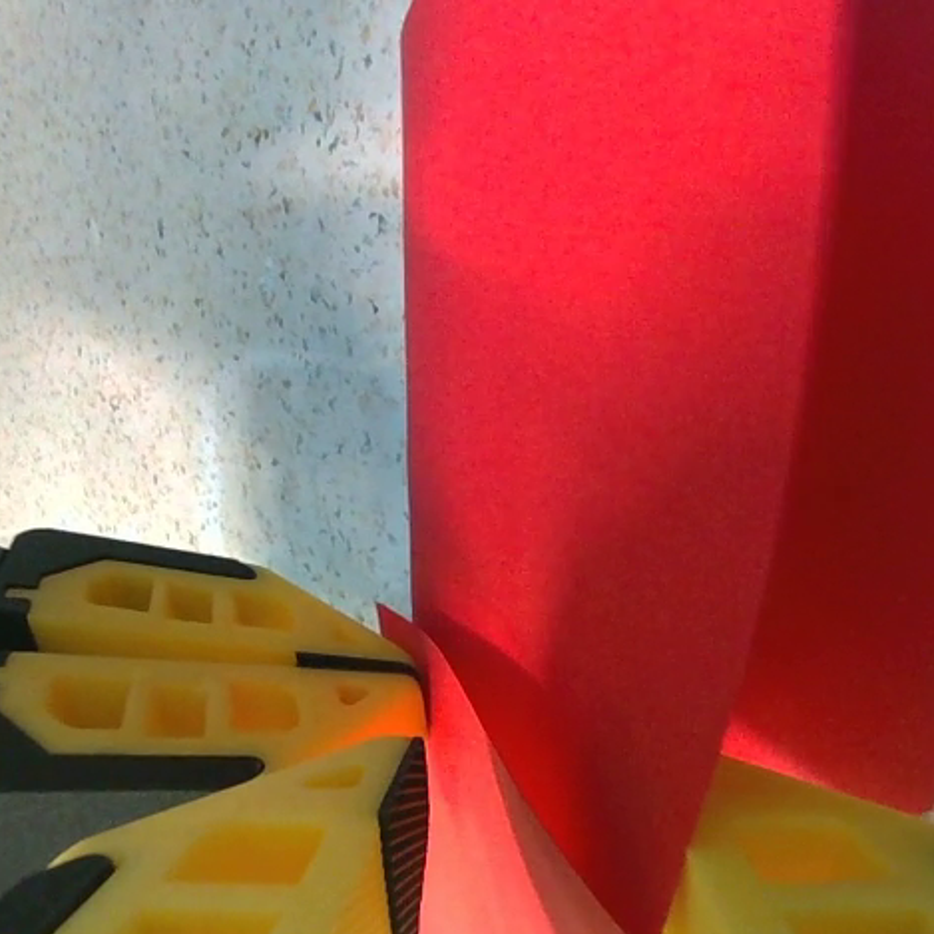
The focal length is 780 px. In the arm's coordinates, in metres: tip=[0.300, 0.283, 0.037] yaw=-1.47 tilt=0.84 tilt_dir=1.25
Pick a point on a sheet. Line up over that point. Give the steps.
Sheet: pixel (668, 399)
Going straight down, the gripper lands at: (565, 753)
Error right in the image ≈ 0.013 m
Error up in the image ≈ 0.044 m
Image right, in the arm's axes = (cos(yaw), sin(yaw)) = (cos(-1.47), sin(-1.47)) = (0.101, -0.995)
Image up, in the arm's axes = (-sin(yaw), cos(yaw)) = (0.995, 0.101)
Move = error right * image right + error up * image up = 0.013 * (0.101, -0.995) + 0.044 * (0.995, 0.101) = (0.045, -0.008) m
Goal = tip + move = (0.300, 0.283) + (0.045, -0.008) = (0.345, 0.275) m
Distance to move = sqrt(0.045^2 + (-0.008)^2) = 0.046 m
Lined up already (within 0.02 m)? 0.046 >= 0.02, so no
